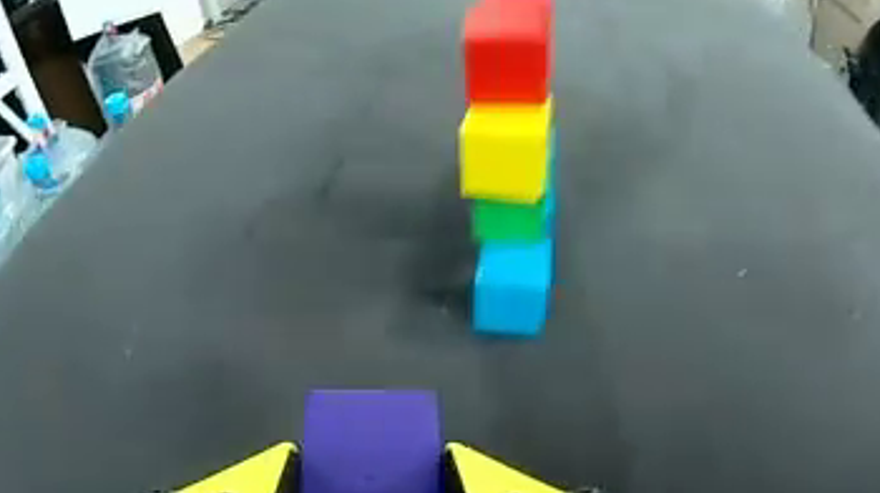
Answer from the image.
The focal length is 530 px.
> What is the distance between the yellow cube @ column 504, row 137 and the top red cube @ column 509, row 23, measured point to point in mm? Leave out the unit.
46
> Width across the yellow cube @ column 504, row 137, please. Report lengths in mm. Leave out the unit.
33
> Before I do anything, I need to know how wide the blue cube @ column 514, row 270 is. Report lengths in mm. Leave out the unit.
31
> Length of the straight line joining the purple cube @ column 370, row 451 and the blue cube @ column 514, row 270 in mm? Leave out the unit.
129
